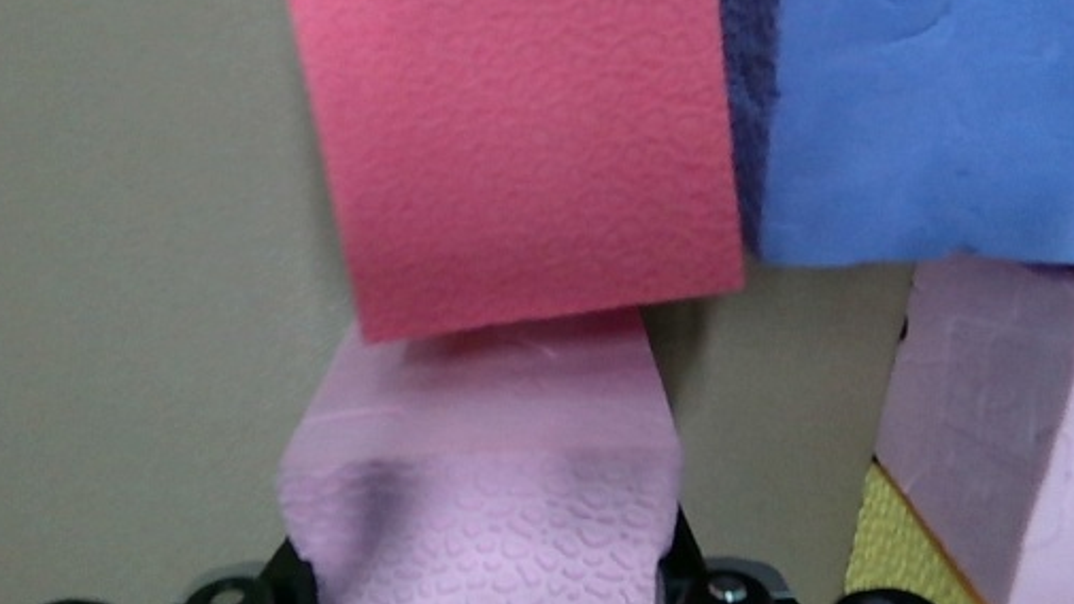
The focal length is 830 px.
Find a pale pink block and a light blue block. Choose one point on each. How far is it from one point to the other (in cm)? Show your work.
Pale pink block: at (479, 481), depth ≈ 12.0 cm
Light blue block: at (953, 45), depth ≈ 11.8 cm
Gap across the image ≈ 9.3 cm
Depth gap = 12.0 - 11.8 = 0.2 cm
Distance = sqrt(gap across the image^2 + depth gap^2) = sqrt(9.3^2 + 0.2^2) = 9.3 cm
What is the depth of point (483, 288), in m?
0.122
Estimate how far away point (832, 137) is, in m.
0.121
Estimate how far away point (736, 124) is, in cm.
13.9
